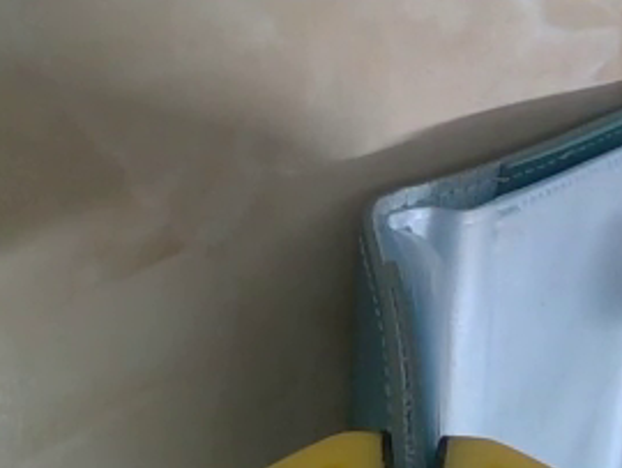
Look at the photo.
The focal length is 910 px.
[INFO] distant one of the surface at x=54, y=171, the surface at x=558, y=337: the surface at x=558, y=337
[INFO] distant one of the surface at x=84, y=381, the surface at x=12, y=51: the surface at x=84, y=381
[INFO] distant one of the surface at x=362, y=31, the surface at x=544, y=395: the surface at x=544, y=395
